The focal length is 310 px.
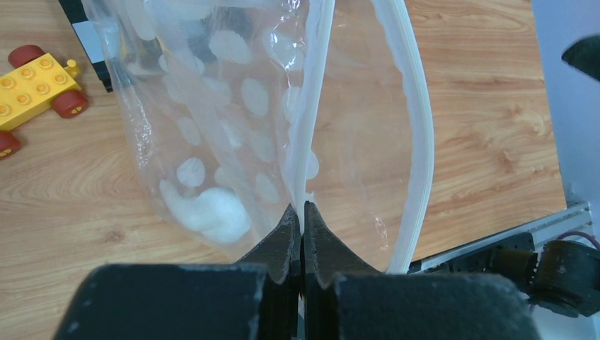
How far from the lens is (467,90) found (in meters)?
0.507

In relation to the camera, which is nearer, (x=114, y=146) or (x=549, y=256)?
(x=114, y=146)

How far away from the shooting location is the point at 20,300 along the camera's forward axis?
0.264 m

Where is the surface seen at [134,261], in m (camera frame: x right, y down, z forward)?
(-0.169, 0.087, 0.299)

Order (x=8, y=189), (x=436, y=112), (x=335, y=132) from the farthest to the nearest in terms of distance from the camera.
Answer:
(x=436, y=112) → (x=335, y=132) → (x=8, y=189)

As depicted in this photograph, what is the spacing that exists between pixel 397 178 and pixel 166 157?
0.293 meters

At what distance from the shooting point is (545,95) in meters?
0.597

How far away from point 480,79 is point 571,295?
347 mm

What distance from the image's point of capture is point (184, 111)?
0.954 feet

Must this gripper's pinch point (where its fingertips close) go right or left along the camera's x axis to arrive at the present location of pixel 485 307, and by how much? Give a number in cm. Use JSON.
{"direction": "right", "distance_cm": 2.0}

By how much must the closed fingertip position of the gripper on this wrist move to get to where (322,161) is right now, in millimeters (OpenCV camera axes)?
(24, -32, 241)

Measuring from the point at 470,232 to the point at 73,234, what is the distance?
0.521 metres

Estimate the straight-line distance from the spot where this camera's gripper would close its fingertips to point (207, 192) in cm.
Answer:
17.2

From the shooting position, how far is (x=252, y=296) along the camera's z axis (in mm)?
32

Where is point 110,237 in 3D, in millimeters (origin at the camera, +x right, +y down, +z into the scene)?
(-189, 62, 293)

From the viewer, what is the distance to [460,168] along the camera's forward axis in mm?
487

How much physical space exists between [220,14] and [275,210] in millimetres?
191

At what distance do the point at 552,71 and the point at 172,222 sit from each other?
763 millimetres

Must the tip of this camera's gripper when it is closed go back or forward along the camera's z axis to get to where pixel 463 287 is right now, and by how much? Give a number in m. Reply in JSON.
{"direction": "back", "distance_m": 0.116}

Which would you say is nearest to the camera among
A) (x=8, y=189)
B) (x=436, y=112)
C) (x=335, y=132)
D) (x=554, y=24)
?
(x=8, y=189)

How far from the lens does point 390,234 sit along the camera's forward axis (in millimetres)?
415

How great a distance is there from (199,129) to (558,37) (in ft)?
2.382

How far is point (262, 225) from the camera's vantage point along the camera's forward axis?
0.947ft

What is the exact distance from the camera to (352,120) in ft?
1.335

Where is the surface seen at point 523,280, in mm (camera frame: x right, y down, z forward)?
(312, 154, 433)

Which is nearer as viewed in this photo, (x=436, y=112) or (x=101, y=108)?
(x=101, y=108)

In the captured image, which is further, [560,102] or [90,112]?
[560,102]
